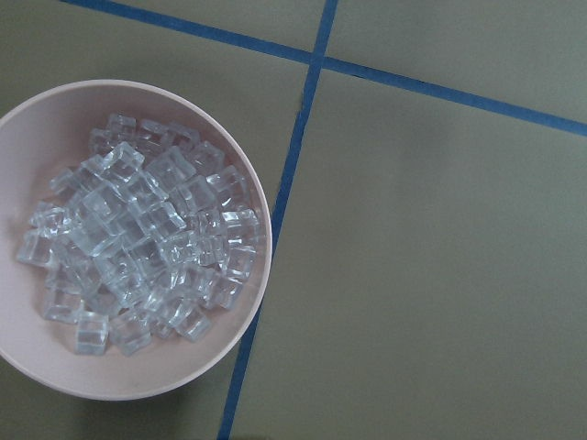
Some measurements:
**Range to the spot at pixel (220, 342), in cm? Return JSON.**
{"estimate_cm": 28.9}

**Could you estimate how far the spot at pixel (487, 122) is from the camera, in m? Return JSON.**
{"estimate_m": 0.363}

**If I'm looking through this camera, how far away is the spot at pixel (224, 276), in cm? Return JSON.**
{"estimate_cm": 31.3}

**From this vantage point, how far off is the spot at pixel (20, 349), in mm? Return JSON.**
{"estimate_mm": 279}

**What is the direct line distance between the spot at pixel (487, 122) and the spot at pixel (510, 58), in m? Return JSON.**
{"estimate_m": 0.057}

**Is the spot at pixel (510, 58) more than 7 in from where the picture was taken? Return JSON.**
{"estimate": true}

